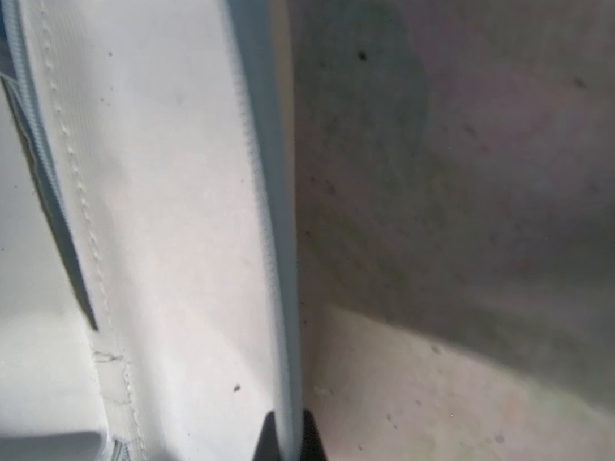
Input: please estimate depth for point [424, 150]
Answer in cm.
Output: 9.6 centimetres
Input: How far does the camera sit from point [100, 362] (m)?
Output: 0.118 metres
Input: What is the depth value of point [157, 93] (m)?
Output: 0.082 metres
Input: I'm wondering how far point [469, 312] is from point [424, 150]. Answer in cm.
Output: 4.2 centimetres
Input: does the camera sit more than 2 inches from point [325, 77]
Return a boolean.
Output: true
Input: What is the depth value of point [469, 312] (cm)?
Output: 10.5 centimetres
